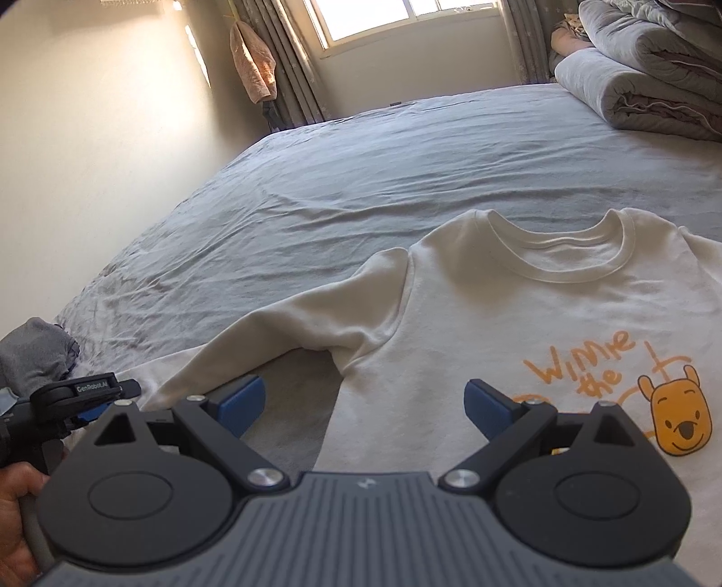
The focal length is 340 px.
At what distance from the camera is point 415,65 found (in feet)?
6.093

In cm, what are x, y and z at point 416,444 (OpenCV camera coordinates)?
(2.8, 7.8, 17.0)

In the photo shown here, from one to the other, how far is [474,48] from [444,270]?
2232mm

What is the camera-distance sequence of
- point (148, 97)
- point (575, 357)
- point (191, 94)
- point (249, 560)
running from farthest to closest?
point (191, 94)
point (148, 97)
point (575, 357)
point (249, 560)

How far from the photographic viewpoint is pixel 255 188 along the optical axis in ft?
2.612

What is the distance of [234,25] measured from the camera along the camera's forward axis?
1.642 meters

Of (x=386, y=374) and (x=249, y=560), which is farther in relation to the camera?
(x=386, y=374)

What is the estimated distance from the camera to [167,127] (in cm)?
154.1

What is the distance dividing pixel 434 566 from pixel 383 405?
0.158m

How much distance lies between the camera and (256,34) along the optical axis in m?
1.738

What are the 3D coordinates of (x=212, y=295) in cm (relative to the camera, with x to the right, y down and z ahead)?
(-19.2, -0.6, 39.6)

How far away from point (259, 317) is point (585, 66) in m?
0.888

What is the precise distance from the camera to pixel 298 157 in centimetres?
91.0

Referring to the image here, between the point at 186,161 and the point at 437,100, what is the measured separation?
1.481 metres

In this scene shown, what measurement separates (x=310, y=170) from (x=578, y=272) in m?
0.650

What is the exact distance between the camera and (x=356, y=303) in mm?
252

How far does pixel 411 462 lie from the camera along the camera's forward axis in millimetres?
162

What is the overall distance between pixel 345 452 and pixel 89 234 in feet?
5.495

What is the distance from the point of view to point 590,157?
0.380 meters

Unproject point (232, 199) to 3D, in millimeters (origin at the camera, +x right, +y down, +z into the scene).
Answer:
(-337, -259, 789)

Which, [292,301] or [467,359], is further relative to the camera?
[292,301]

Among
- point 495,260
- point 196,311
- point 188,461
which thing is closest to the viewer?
point 188,461

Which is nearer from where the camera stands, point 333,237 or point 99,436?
point 99,436
